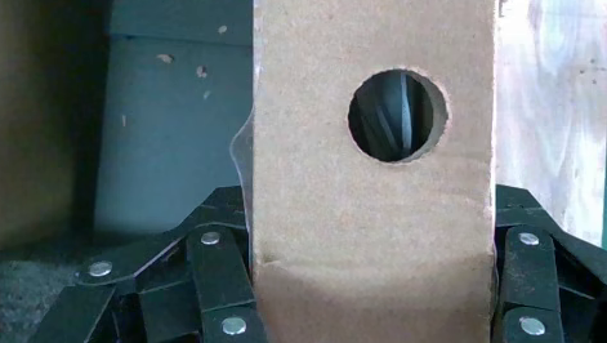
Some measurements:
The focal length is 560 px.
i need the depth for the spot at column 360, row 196 4.5 in
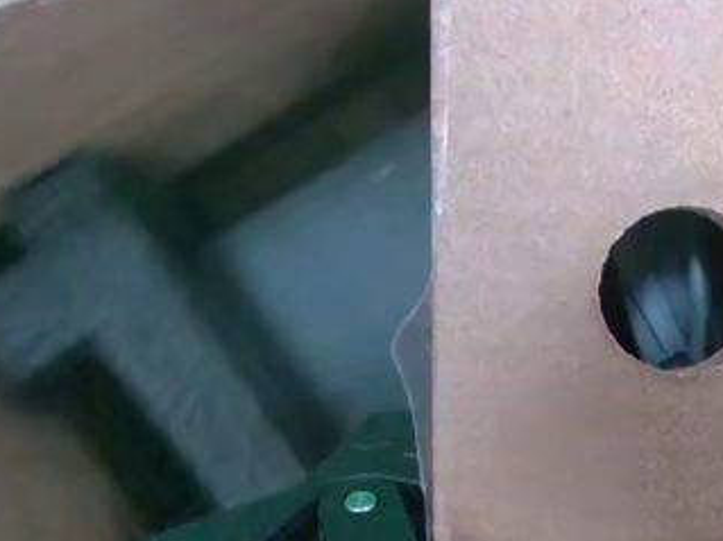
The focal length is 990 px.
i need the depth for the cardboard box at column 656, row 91 4.2 in
